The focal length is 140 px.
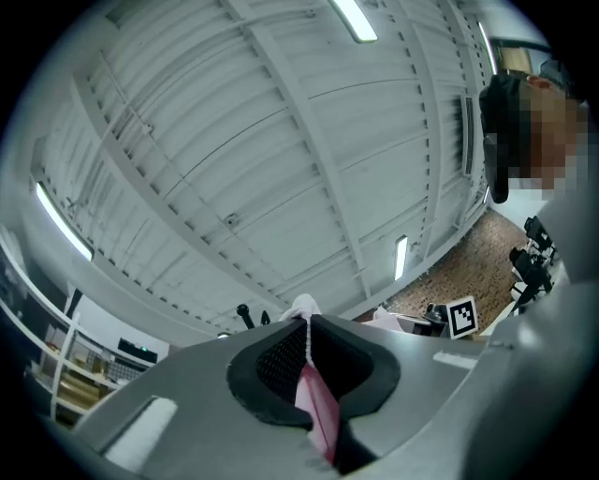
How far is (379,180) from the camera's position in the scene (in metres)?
1.496

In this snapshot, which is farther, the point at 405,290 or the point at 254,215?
the point at 405,290

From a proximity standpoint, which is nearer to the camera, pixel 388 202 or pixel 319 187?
pixel 319 187

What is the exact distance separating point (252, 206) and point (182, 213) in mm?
700

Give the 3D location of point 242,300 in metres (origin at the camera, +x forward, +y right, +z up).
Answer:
(2.071, -0.963, -0.929)

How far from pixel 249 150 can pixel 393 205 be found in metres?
1.916

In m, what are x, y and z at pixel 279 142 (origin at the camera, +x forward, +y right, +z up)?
(1.033, -0.198, 0.834)

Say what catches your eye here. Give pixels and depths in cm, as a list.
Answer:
- white ribbed ceiling (234, 141): 92.6 cm

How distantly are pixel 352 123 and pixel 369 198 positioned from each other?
34.34 inches

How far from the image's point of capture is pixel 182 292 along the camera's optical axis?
5.391 ft

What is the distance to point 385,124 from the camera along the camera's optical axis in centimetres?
110.2

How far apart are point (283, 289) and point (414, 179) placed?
256.6 centimetres

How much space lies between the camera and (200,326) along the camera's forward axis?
2060mm

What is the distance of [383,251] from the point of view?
2.354 metres

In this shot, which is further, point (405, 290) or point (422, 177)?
point (405, 290)

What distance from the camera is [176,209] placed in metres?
1.070

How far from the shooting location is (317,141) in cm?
95.0

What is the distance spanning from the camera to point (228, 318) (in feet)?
7.464
